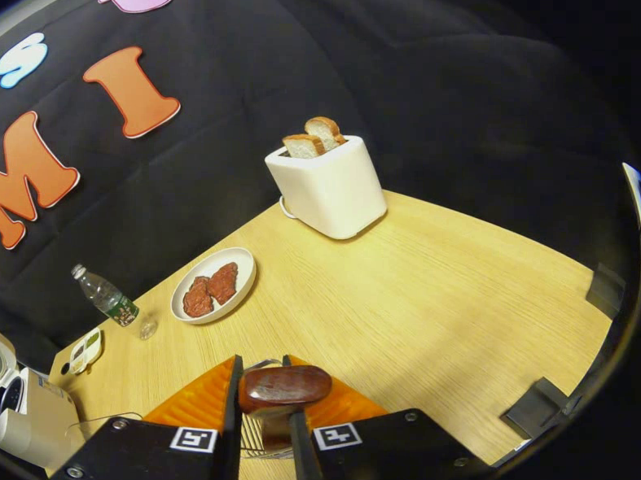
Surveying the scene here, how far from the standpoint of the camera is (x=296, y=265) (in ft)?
1.44

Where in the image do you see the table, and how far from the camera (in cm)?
[424,287], 29.9 cm

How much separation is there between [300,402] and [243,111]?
0.72 metres

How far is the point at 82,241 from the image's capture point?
1.536 feet

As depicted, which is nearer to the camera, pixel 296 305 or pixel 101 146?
pixel 296 305

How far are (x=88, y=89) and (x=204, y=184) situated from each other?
455mm

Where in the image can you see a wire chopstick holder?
[253,441]

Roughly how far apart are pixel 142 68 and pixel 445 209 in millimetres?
763

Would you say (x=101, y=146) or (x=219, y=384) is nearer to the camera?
(x=219, y=384)

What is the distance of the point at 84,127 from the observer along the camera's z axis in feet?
1.23

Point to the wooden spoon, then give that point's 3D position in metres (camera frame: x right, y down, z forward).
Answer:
[284, 389], at (-0.010, 0.064, 0.084)

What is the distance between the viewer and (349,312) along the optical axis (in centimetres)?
31.4

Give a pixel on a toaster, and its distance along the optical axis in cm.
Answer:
(327, 181), 35.9 cm

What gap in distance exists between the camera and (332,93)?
2.315 ft

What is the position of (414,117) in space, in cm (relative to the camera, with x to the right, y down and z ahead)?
(28.3, -37.6, 62.3)

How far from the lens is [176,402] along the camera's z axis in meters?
0.07

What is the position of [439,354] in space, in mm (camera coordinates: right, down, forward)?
(127, 125, 220)

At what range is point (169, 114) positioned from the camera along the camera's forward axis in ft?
1.63

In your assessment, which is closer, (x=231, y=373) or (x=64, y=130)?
(x=231, y=373)

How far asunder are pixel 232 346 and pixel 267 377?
0.942ft

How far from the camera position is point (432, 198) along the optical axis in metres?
0.78
